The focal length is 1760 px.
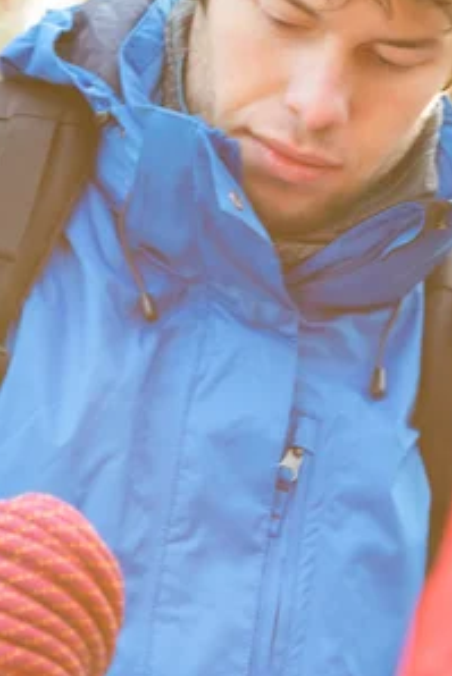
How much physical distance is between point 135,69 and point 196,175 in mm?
257

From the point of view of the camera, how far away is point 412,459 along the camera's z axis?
2.59 m

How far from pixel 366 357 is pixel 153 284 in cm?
35

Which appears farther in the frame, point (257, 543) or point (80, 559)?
point (257, 543)

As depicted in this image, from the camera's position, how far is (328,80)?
2.57 meters

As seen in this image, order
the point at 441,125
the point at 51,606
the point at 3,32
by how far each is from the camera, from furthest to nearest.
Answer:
the point at 3,32 > the point at 441,125 > the point at 51,606

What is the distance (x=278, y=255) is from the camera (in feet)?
8.32

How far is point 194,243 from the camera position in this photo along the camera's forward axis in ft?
8.17

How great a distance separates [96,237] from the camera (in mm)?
2502

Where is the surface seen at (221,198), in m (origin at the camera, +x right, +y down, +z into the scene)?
(-0.01, -0.19, 2.44)

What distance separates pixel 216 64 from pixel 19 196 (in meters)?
0.40

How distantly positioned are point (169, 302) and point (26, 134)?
31cm

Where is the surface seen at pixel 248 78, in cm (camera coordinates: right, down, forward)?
(3, -38, 259)

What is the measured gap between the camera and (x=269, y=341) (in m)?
2.51

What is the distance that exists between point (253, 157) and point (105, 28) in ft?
1.00

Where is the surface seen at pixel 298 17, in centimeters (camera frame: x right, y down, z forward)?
(11, -47, 256)

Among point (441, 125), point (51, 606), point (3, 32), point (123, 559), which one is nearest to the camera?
point (51, 606)

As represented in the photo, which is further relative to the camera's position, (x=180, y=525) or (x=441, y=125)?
(x=441, y=125)

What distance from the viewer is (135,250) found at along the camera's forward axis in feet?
8.12

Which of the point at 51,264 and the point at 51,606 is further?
the point at 51,264

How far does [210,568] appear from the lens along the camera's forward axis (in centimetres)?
237

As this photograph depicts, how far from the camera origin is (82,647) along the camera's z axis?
76.6 inches

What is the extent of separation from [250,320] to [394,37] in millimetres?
470
